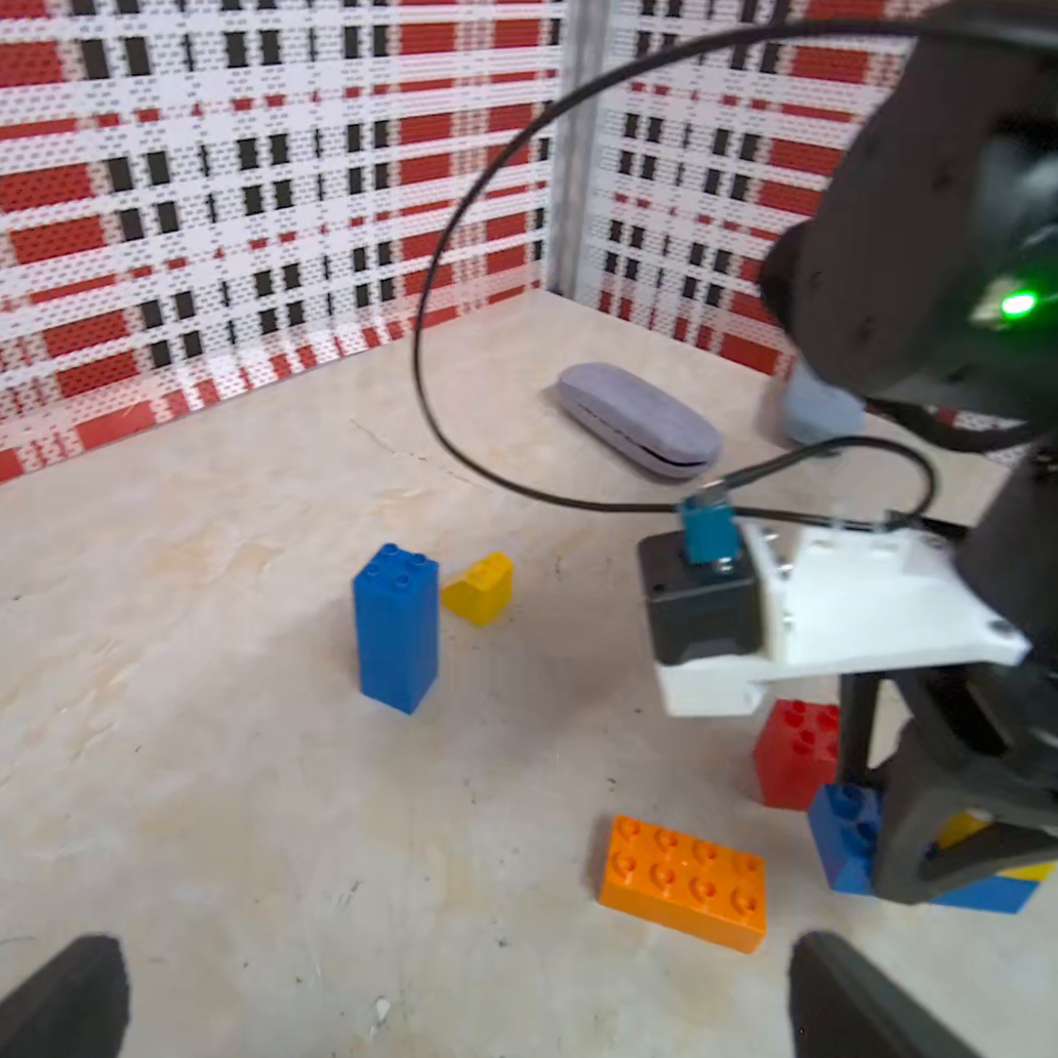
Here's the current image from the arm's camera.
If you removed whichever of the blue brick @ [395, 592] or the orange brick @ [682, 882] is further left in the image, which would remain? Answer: the orange brick
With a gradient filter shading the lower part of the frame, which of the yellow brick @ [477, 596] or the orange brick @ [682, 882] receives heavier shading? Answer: the orange brick
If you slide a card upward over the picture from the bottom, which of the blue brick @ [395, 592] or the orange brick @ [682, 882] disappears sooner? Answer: the orange brick
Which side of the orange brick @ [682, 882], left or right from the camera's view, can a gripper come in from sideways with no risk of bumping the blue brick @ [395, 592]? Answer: right
